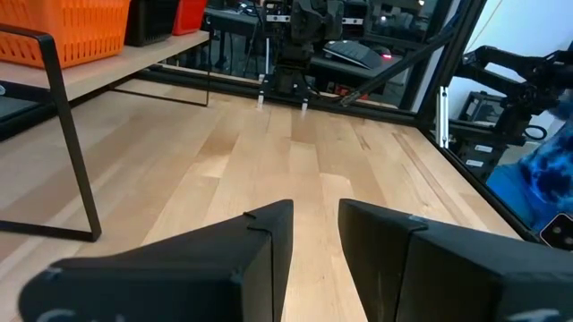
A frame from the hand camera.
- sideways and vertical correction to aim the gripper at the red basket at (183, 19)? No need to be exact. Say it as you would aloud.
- Left by one hundred seventy-four millimetres and up by one hundred fourteen millimetres.
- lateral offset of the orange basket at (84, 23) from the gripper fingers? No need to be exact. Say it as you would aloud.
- Left by one hundred ninety millimetres.
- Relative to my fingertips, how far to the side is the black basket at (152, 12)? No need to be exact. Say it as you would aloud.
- Left by one hundred seventy-seven millimetres.
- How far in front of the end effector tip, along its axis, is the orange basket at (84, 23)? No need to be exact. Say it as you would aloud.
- One hundred eighty millimetres.
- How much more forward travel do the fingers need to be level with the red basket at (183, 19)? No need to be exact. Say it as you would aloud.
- Three hundred ninety-seven millimetres.
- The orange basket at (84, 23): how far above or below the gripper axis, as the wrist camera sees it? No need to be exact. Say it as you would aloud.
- Up by eighty-five millimetres.
